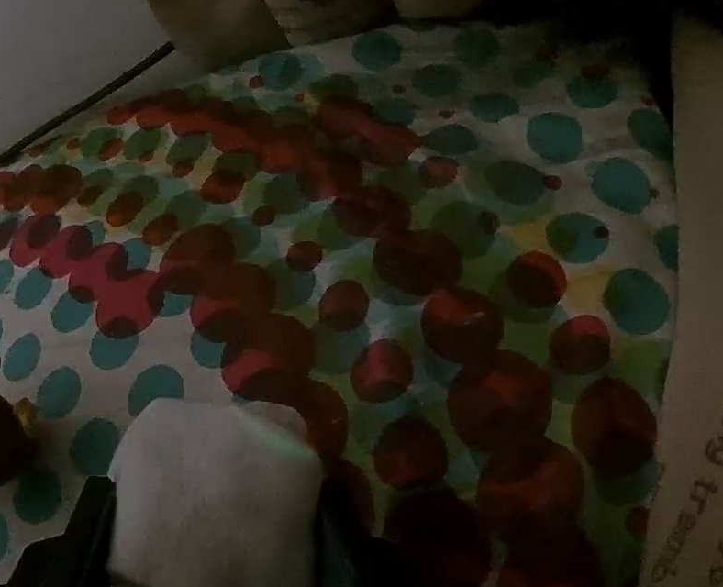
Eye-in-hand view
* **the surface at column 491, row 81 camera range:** 0.250 m
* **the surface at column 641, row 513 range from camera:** 0.148 m
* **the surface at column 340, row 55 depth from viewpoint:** 0.274 m
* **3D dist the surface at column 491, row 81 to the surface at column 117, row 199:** 0.192 m
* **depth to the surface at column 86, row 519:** 0.090 m
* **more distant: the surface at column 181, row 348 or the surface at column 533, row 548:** the surface at column 181, row 348
